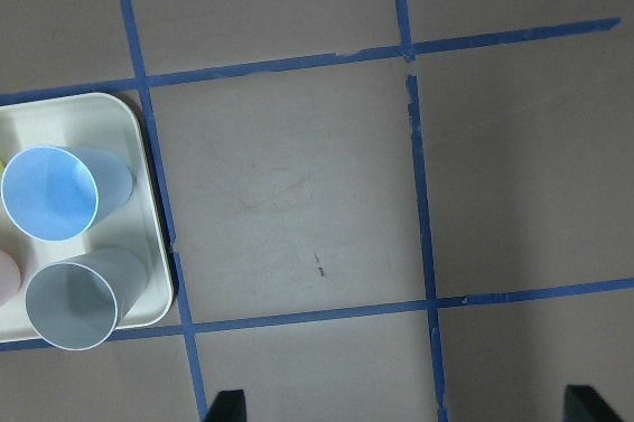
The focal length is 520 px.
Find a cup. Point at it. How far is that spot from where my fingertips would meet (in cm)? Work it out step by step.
Where the fingertips would meet: at (401, 398), depth: about 16.0 cm
Cup: at (78, 297), depth: about 47.8 cm
Ahead = object depth - fingertip depth = 47.8 - 16.0 = 31.8 cm
Right of the fingertips: about -27.3 cm
Down from the fingertips: about 2.1 cm
Distance = sqrt(ahead^2 + right^2 + down^2) = sqrt(31.8^2 + (-27.3)^2 + 2.1^2) = 42.0 cm
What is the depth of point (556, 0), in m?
0.448
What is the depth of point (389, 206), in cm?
48.7
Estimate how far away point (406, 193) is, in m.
0.484
